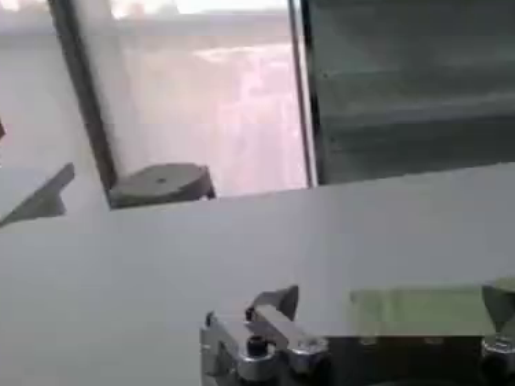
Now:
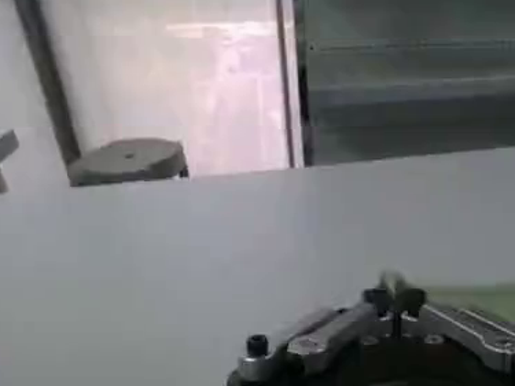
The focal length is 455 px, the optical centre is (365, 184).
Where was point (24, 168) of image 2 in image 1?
[71, 192]
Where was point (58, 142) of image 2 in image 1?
[96, 166]
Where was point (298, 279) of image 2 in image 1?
[298, 277]
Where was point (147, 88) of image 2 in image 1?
[176, 114]
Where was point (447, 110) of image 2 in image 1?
[455, 127]
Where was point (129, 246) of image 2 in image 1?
[170, 255]
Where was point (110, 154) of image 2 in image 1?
[144, 179]
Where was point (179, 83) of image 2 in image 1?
[204, 108]
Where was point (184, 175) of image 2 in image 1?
[211, 195]
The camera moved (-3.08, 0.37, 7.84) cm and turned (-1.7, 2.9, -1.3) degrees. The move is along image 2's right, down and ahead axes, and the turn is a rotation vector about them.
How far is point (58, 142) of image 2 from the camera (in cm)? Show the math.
In image 1: (96, 166)
Lens distortion: small
Without the rotation = (96, 166) rotated by (1.7, -2.9, 1.3) degrees = (64, 145)
Parallax in x = 64 - 58 = 6 px, too small to triangulate
Depth ≈ 141.8 cm
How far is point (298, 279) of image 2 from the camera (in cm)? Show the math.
In image 1: (298, 277)
Lens distortion: small
Without the rotation = (298, 277) rotated by (1.7, -2.9, 1.3) degrees = (273, 262)
Parallax in x = 273 - 298 = -25 px
Pixels from centre = 273 - 365 = -92 px
Depth = (focal length · move right - pixels from centre · move ahead) / parallax = (455 · (-3.08) - (-92) · 7.84) / (-25) = (-1401.4 - (-721.28)) / (-25) = -680.12 / (-25) = 27.2 cm
